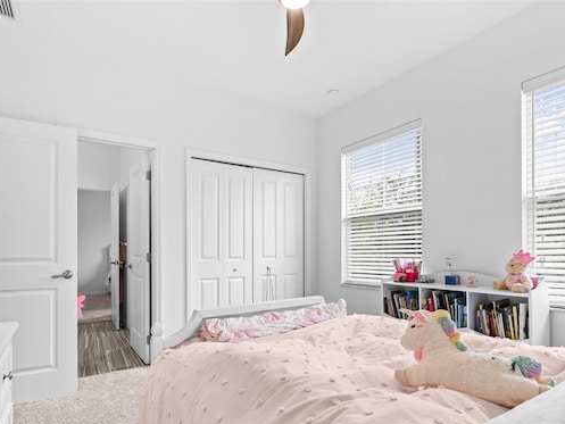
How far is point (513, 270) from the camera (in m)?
2.29
